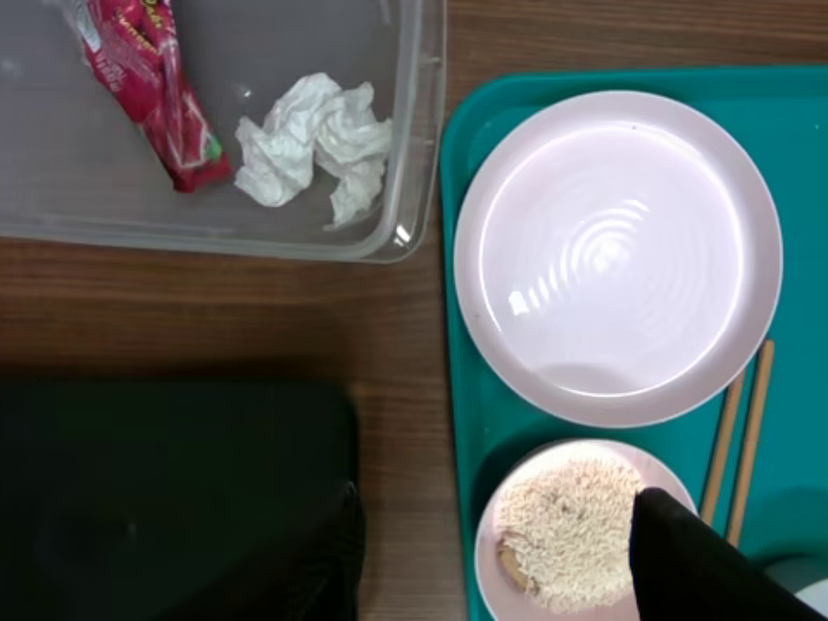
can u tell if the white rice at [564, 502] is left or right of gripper Right!
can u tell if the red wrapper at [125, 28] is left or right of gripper Left!
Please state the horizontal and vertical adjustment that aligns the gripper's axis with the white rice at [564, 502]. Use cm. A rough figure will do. The gripper should go 4 centimeters right and 17 centimeters down.
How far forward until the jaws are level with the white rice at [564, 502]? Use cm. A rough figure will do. Still 17 centimeters.
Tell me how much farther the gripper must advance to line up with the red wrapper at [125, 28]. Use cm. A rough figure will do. Around 23 centimeters forward.
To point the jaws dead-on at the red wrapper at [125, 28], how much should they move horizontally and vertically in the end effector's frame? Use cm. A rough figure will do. It's 18 centimeters left and 8 centimeters up.
